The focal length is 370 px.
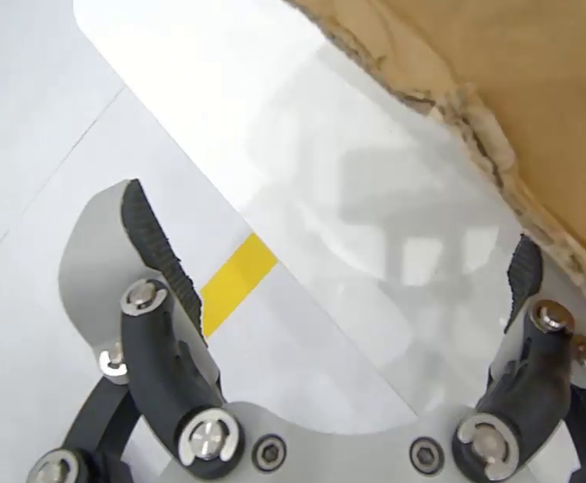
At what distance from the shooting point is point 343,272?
0.168m

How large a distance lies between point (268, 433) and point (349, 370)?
2.694ft

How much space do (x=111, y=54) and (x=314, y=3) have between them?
0.193 m

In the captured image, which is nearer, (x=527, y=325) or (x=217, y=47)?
(x=527, y=325)

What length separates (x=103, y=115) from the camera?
112.0 centimetres

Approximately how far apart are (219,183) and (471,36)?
0.493ft

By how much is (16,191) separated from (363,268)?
4.551 feet

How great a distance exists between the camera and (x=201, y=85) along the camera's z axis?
0.201 m

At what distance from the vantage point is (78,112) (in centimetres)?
115.4

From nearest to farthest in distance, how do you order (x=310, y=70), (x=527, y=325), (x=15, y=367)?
1. (x=527, y=325)
2. (x=310, y=70)
3. (x=15, y=367)

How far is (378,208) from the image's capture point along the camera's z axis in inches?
6.46

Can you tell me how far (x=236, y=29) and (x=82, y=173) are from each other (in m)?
1.105

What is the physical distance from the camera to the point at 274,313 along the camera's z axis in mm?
906

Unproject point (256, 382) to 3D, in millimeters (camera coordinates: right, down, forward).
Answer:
(-81, 321, 913)

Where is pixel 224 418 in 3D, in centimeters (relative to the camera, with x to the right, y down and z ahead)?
(-1.1, 2.9, 6.6)

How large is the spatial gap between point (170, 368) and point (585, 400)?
89 millimetres

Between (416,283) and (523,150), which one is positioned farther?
(416,283)

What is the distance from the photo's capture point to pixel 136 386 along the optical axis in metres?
0.073

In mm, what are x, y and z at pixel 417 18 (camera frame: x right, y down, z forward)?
(24, -44, 66)

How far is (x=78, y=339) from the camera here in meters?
1.108

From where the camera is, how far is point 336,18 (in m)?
0.074

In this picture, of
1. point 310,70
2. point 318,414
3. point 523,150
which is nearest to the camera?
point 523,150
